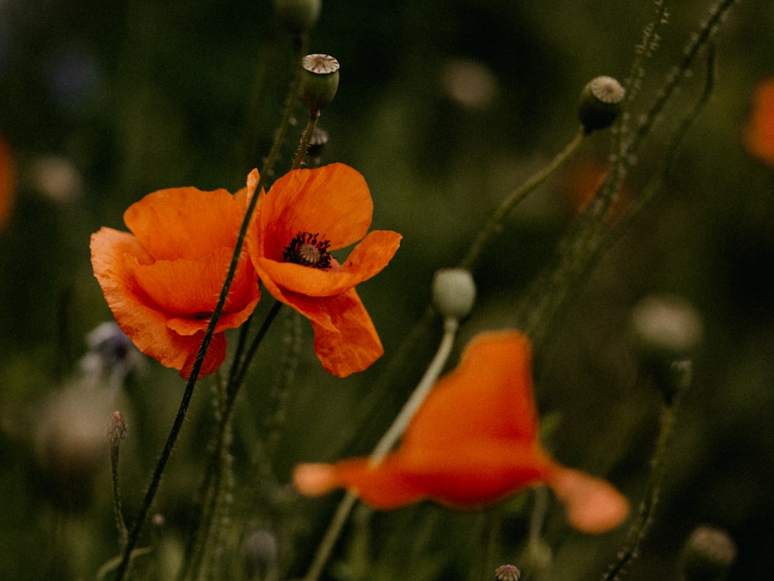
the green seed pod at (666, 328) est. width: 1.2 cm
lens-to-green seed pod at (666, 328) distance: 22.4 cm
